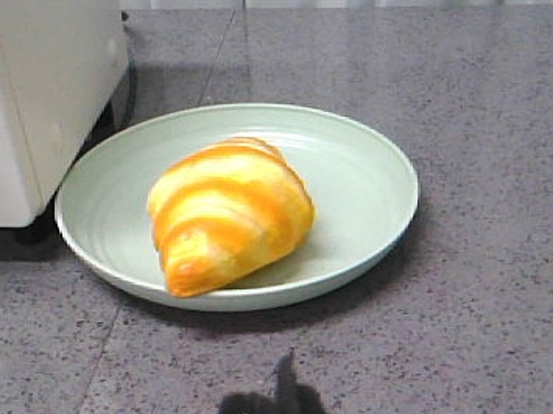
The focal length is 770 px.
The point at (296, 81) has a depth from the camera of 23.6 in.
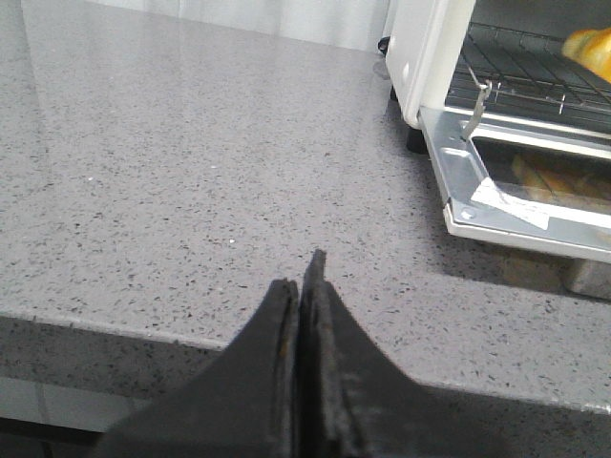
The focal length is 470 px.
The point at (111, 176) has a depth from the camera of 11.2 in.
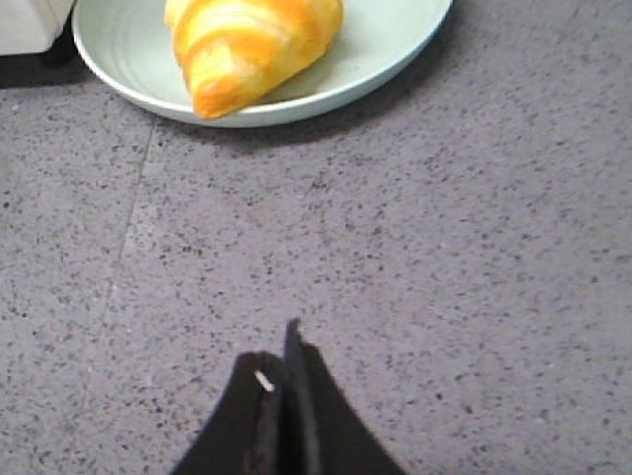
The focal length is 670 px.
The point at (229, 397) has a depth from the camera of 3.7 in.
